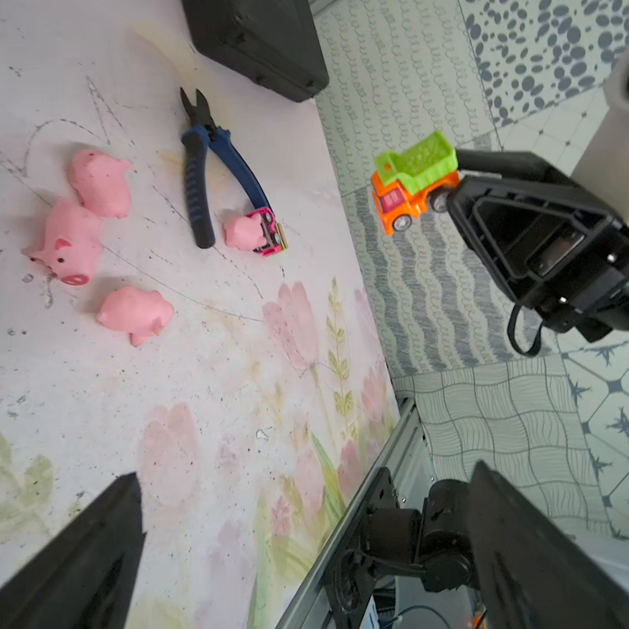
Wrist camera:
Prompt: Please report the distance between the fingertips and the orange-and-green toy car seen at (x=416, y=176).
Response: about 15.1 centimeters

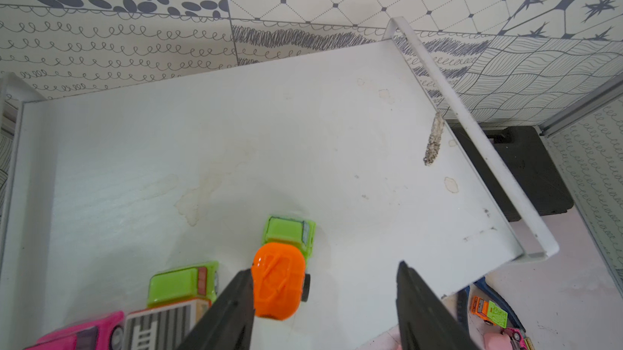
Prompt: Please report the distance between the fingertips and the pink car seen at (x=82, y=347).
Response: about 10.3 centimeters

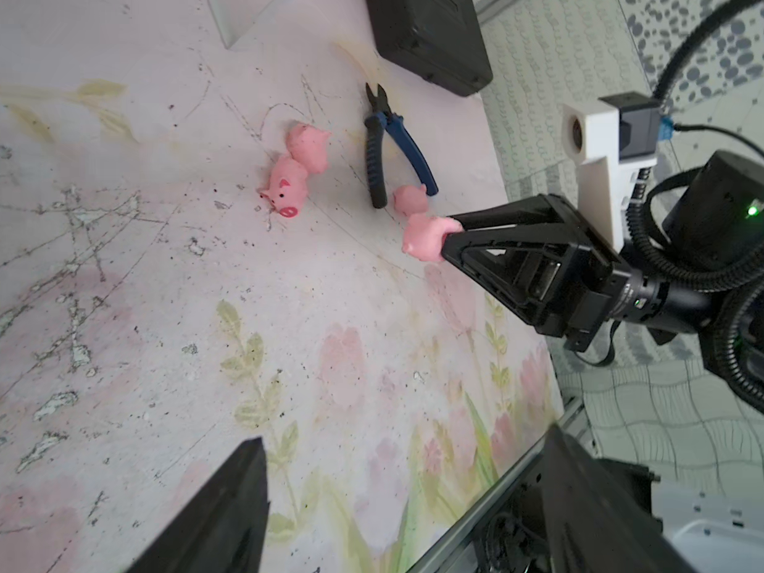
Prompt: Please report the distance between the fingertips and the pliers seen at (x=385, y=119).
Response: about 42.4 centimeters

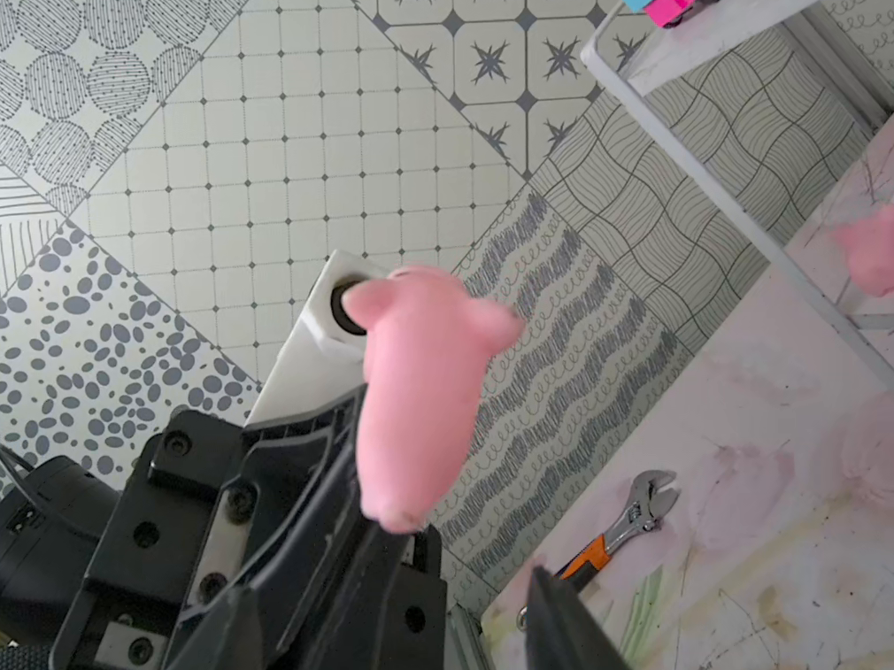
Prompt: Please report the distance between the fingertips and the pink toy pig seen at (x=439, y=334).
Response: about 4.2 centimeters

